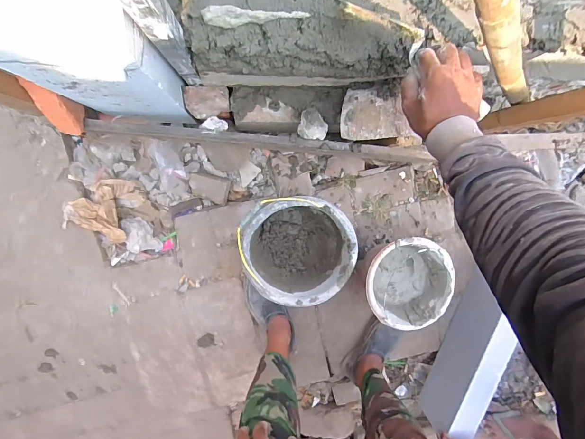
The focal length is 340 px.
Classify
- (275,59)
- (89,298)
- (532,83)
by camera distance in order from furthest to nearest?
(89,298) > (532,83) > (275,59)

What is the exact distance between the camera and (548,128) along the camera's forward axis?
0.98m

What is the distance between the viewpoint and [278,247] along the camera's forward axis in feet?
3.31

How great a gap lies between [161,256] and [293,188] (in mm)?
457

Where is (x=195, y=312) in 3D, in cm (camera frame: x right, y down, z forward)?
(-29.9, 28.7, 104.0)

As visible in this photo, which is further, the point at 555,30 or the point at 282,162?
the point at 282,162

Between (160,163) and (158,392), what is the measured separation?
72.7cm

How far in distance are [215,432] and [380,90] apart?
1110 millimetres

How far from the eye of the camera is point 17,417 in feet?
3.34

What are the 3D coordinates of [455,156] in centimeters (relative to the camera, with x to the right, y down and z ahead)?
(20.8, -8.1, 42.9)

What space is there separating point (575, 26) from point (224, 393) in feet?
4.09

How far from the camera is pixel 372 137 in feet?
2.46

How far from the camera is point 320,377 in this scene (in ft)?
3.71

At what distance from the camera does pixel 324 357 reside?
1.12 meters

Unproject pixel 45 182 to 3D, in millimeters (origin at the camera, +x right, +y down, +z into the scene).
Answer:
(-692, -104, 946)

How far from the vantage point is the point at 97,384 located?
3.417 feet

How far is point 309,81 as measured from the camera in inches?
28.34

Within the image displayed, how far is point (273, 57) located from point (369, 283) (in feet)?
1.97

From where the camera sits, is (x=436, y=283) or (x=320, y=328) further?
(x=320, y=328)

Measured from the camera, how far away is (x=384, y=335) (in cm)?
105.3

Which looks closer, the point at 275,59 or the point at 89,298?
the point at 275,59

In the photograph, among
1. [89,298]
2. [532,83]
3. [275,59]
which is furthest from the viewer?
[89,298]

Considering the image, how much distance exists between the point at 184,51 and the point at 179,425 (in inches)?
43.20
